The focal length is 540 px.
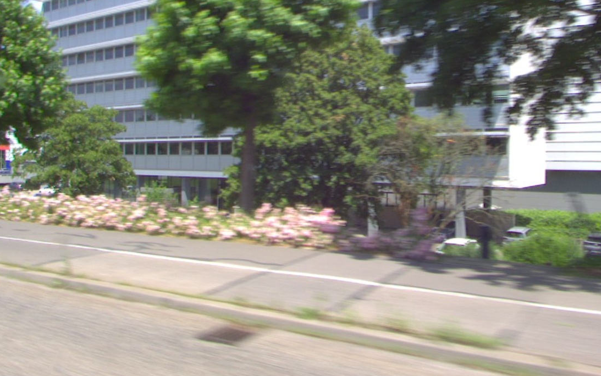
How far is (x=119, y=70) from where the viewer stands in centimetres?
6040

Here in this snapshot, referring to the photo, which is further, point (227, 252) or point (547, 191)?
point (547, 191)

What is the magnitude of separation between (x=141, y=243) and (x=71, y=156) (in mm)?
32405

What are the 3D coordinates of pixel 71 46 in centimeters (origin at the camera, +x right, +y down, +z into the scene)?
(-2721, -1629, 6557)

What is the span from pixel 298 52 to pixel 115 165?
34.6 meters

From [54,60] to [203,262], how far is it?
13332 millimetres

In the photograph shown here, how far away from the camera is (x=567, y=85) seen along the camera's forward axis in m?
13.5

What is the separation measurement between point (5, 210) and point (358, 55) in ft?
53.4

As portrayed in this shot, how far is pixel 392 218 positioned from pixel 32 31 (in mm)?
35062

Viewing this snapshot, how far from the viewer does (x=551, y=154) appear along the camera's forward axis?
162 feet

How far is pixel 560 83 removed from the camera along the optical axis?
11377 mm

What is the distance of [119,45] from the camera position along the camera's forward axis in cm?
6031

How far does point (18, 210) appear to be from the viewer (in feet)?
45.9

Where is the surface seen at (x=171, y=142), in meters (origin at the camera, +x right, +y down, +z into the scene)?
(-13.07, -4.50, 55.76)

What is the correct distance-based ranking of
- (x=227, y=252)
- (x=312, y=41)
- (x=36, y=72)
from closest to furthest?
(x=227, y=252), (x=312, y=41), (x=36, y=72)

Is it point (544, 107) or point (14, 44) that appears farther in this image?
point (14, 44)

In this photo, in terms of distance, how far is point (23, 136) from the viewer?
18.5 m

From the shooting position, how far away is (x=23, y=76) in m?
17.5

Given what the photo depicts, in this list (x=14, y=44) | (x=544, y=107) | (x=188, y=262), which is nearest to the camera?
(x=188, y=262)

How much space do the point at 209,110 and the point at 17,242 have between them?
4.23 meters

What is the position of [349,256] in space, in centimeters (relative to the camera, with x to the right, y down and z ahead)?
(76, 101, 839)

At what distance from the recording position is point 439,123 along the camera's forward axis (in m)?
22.8

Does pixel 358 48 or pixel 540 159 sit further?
pixel 540 159
